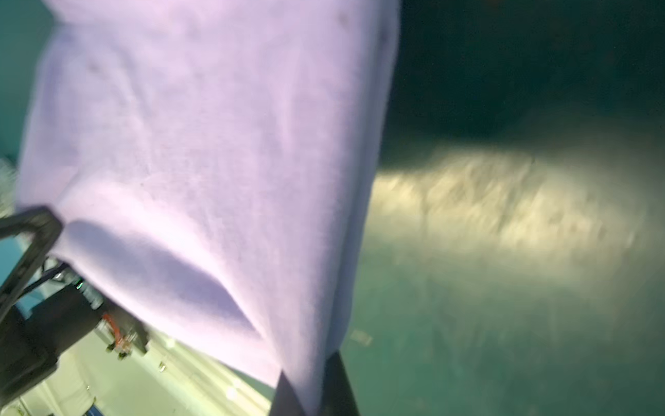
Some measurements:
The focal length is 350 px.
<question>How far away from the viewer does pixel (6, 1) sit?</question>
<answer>about 9.6 in</answer>
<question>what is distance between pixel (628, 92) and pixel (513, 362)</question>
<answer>about 4.1 in</answer>
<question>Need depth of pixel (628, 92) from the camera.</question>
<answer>about 3.8 in</answer>
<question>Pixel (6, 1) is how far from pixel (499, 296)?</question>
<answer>about 15.4 in</answer>
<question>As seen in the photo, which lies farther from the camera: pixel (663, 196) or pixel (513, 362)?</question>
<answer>pixel (513, 362)</answer>
